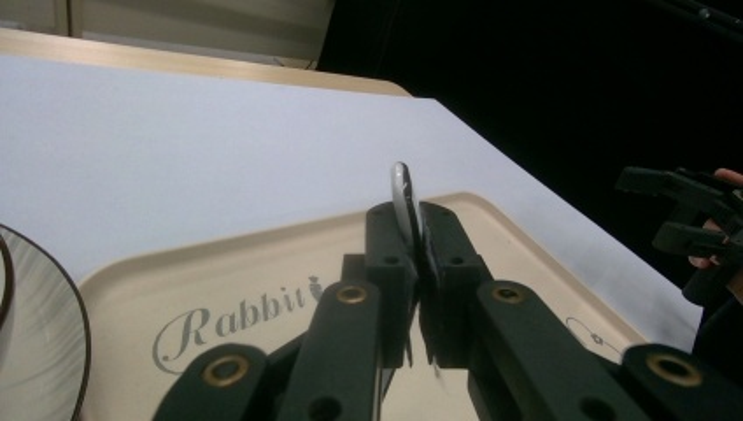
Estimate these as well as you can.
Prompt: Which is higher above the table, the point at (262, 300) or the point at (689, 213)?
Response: The point at (689, 213).

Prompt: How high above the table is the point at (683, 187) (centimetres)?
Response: 12.2 centimeters.

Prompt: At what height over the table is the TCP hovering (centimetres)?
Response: 12.2 centimeters.

